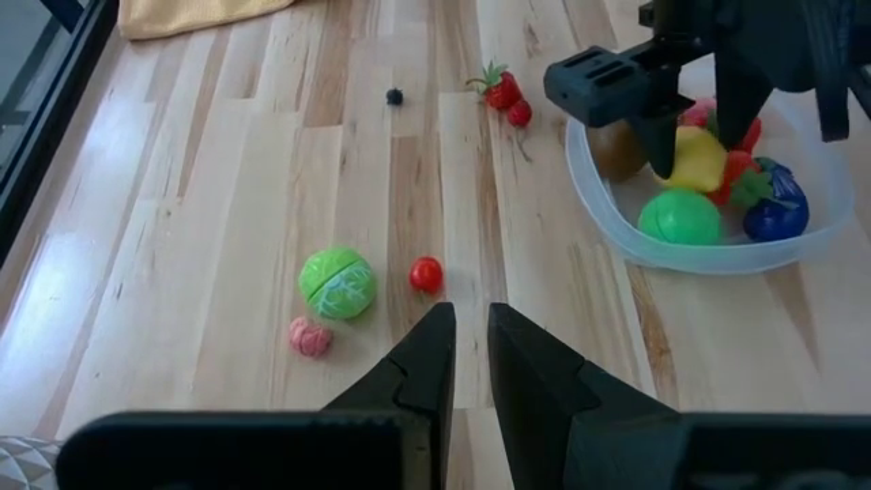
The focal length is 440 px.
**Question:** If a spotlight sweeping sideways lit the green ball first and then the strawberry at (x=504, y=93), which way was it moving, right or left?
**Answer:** Right

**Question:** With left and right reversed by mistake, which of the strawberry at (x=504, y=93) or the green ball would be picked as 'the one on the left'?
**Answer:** The strawberry

